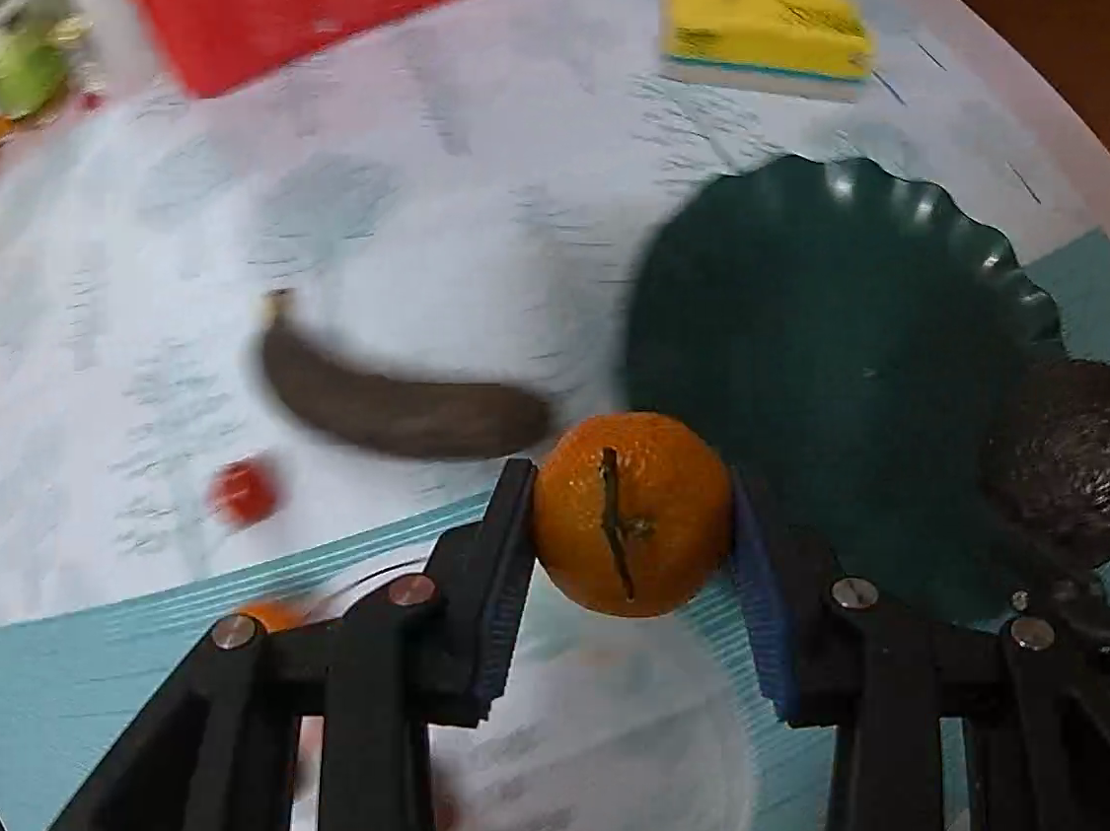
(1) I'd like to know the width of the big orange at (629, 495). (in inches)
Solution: About 1.4 inches
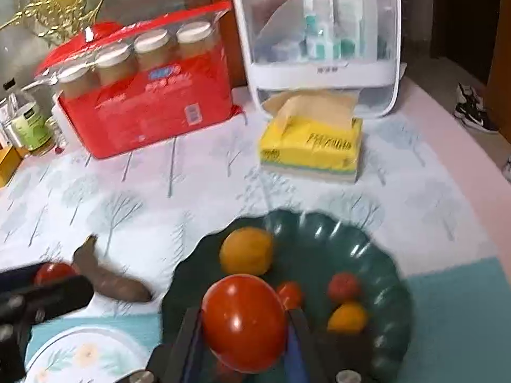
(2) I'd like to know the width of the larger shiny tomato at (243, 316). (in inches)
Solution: About 1.1 inches
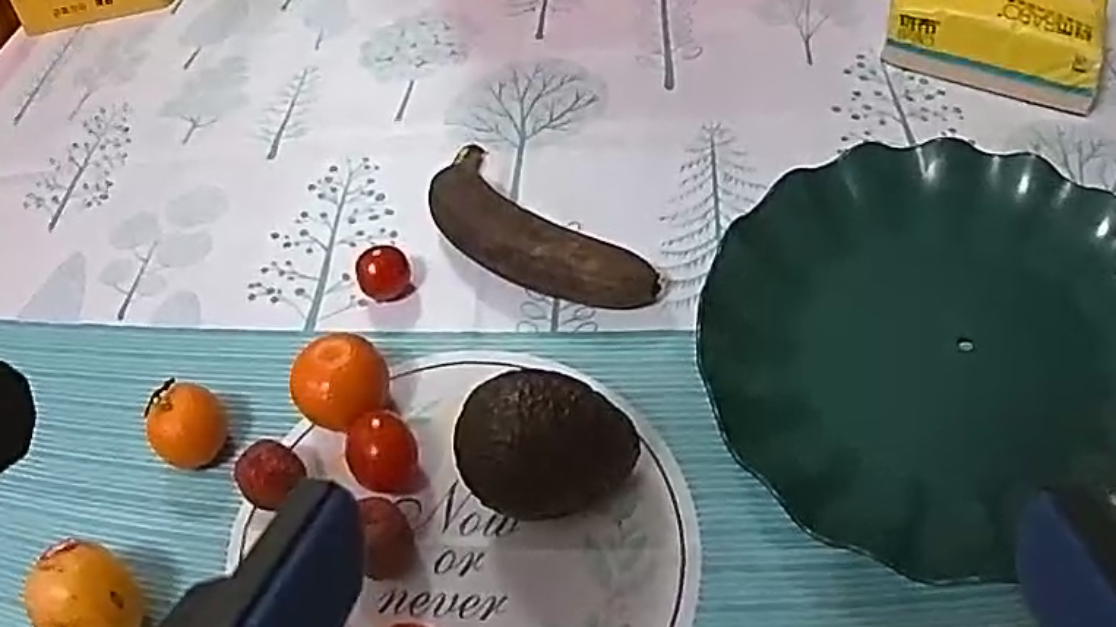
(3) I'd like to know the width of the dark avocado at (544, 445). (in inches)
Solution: About 2.6 inches
